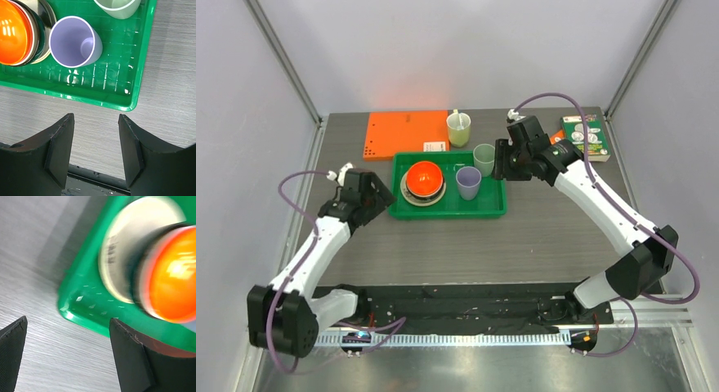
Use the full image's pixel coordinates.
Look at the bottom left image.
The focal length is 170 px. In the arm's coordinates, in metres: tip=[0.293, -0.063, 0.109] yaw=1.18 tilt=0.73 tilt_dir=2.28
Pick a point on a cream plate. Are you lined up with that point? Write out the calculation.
Cream plate: pixel (119, 256)
Where the gripper would land if lowered straight down: (43, 297)
Gap right in the image ≈ 0.102 m
Gap up in the image ≈ 0.056 m
Image right, in the arm's axes = (cos(yaw), sin(yaw)) = (cos(1.18), sin(1.18)) = (0.381, 0.925)
Image up, in the arm's axes = (-sin(yaw), cos(yaw)) = (-0.925, 0.381)
Move = gap right * image right + gap up * image up = 0.102 * (0.381, 0.925) + 0.056 * (-0.925, 0.381) = (-0.013, 0.116) m
Goal = tip + move = (0.293, -0.063) + (-0.013, 0.116) = (0.280, 0.053) m
Length of the move = sqrt((-0.013)^2 + 0.116^2) = 0.117 m
Lined up (within 0.02 m)? 0.117 >= 0.02, so no
